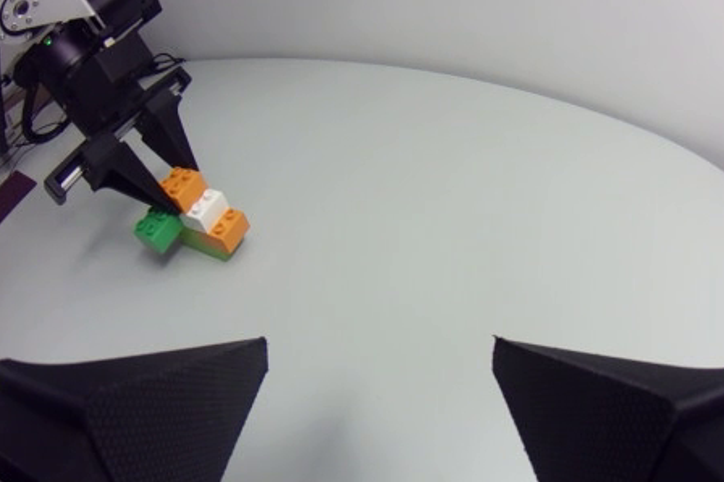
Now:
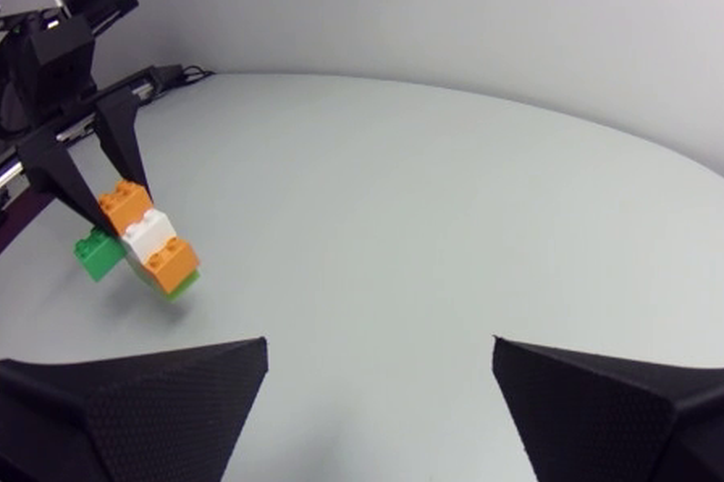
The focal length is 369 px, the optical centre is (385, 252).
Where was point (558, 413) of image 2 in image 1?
on the gripper
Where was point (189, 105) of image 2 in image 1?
hidden
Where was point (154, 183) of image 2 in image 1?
hidden
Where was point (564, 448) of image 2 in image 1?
on the gripper
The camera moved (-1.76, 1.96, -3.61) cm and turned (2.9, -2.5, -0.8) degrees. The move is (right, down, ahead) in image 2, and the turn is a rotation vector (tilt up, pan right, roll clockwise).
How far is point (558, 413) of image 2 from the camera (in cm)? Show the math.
In image 1: it moves with the camera, so can't triangulate
Depth ≈ 7.2 cm
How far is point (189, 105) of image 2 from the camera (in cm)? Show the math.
In image 1: hidden, so can't triangulate
Depth ≈ 71.3 cm
